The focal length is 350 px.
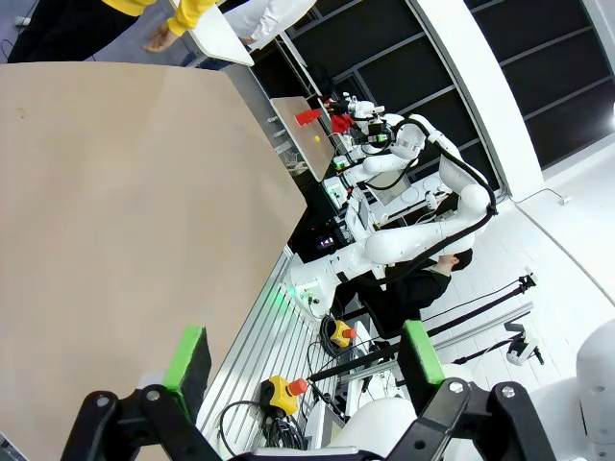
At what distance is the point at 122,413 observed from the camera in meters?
0.091

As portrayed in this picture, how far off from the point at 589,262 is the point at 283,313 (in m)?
2.648

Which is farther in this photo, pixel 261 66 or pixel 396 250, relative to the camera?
pixel 261 66

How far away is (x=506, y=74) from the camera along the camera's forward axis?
3.193m

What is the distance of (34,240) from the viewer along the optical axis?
0.322 metres

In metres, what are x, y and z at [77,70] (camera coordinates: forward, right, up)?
(0.480, -0.410, 0.298)

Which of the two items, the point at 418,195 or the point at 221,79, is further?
the point at 418,195

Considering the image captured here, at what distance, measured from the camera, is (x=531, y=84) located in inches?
124.36

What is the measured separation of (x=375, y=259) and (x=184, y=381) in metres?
0.979

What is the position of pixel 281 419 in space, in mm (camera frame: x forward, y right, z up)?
(750, -60, -433)

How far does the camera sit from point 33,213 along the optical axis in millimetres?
333

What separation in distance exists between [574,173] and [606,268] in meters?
1.648

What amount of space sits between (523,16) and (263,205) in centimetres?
403.0

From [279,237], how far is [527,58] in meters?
3.916

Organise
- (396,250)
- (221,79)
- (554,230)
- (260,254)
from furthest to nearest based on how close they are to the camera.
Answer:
1. (554,230)
2. (221,79)
3. (396,250)
4. (260,254)

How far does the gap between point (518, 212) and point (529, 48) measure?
6.346 ft

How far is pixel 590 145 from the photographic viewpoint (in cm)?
319.9

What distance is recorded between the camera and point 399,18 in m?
3.344

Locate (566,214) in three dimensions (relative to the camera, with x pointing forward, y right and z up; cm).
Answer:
(279.2, 258.9, 21.9)

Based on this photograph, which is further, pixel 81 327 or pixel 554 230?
pixel 554 230

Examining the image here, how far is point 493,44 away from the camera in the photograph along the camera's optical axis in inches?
121.61

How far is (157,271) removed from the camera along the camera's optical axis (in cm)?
49.6

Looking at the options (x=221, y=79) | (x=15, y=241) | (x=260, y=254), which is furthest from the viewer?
(x=221, y=79)
